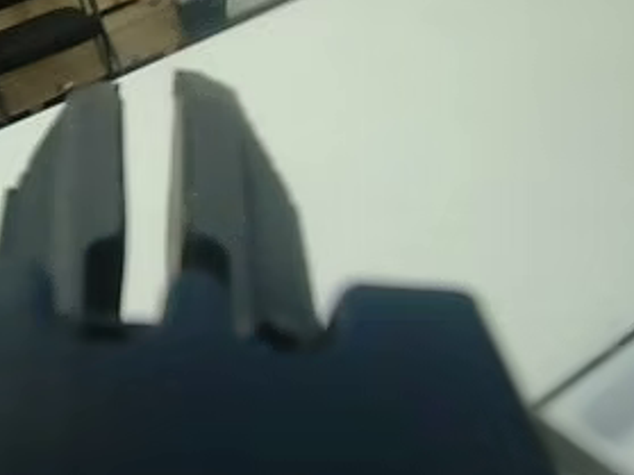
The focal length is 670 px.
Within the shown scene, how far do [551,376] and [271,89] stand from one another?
34.0 cm

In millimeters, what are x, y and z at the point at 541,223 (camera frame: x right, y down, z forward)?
(103, -8, 357)

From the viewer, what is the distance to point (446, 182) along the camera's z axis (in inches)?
15.67

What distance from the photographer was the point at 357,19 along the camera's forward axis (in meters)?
0.65

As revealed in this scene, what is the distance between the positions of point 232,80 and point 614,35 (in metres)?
0.28

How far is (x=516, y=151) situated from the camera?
41.4cm

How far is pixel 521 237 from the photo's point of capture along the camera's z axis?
35.0cm

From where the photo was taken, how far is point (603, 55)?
48.7 centimetres

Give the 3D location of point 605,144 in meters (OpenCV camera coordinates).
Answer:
(0.149, -0.052, 0.404)

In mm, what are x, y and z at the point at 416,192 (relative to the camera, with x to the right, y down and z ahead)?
(53, -26, 396)

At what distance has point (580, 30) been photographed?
20.77 inches

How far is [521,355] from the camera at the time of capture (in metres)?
0.29

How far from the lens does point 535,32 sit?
0.54 m

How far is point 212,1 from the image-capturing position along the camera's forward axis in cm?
257.4
